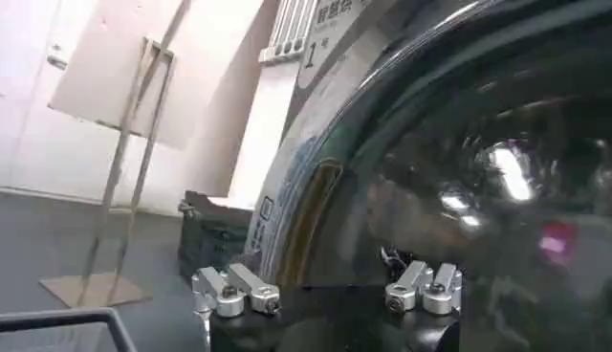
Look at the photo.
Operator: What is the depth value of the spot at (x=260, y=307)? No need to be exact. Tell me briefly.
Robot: 5 inches from the camera.
